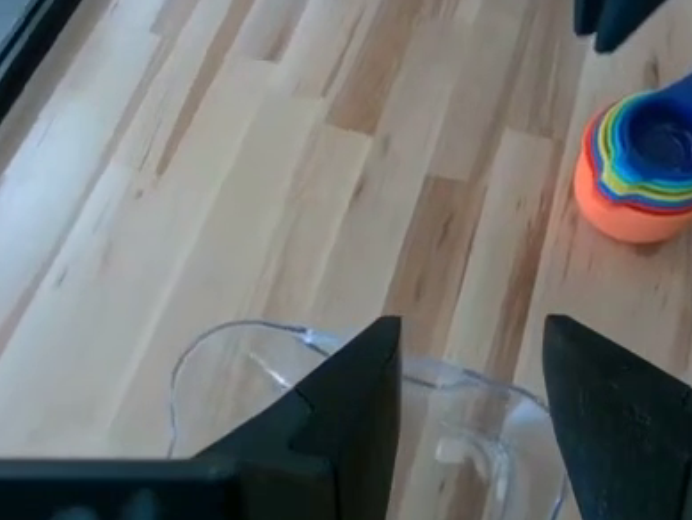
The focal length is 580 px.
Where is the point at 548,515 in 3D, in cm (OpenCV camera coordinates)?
(11.1, 14.0, 30.5)

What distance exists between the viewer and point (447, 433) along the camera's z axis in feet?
1.085

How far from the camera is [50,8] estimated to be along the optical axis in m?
0.489

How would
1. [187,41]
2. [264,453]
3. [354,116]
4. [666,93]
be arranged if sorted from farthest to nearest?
[187,41] → [354,116] → [666,93] → [264,453]

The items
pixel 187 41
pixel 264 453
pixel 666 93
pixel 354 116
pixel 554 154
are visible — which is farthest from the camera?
pixel 187 41

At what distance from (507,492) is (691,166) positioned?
0.208 m

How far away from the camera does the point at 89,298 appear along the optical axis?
401 millimetres

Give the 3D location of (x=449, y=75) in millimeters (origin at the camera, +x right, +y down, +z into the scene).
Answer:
(78, -138, 422)

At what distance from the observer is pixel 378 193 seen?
395 millimetres

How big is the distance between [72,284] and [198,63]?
18.8 cm

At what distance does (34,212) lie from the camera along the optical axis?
1.419ft

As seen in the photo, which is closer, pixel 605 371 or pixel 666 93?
pixel 605 371

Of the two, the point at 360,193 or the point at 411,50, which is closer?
the point at 360,193

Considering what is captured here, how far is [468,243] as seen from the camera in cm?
37.1

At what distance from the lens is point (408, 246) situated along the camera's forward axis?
37.7 cm

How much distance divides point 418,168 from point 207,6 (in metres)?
0.233

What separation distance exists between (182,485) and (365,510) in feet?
0.145

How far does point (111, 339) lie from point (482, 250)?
0.243 metres

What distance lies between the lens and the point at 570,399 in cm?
8.9

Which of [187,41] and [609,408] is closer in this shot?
[609,408]

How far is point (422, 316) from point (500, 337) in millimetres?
50

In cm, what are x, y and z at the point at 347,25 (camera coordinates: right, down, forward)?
(0.2, -18.5, 45.3)

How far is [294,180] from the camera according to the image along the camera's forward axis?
40.9cm
